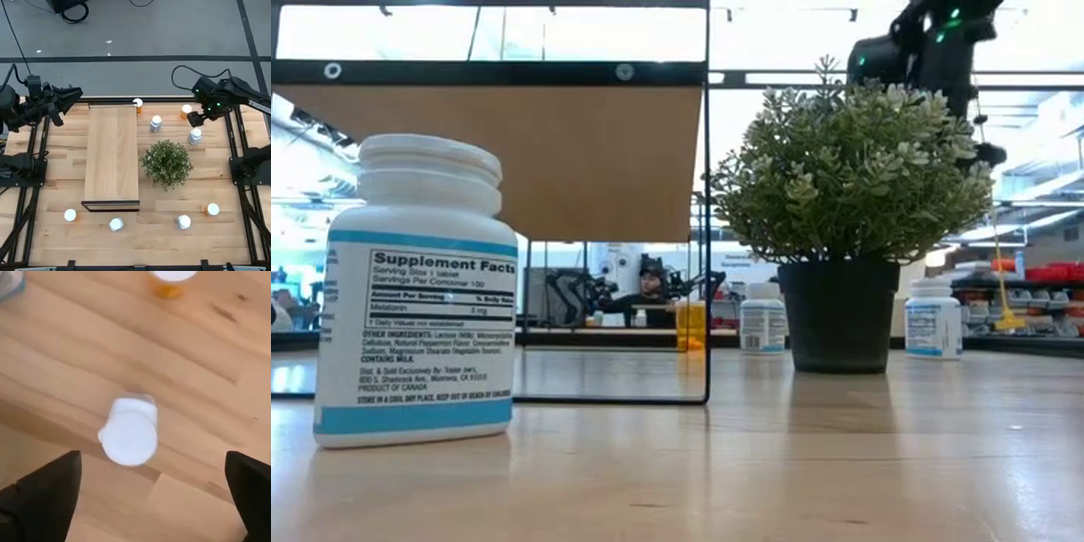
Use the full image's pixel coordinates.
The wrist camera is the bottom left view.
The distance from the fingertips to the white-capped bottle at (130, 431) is 6.4 centimeters.
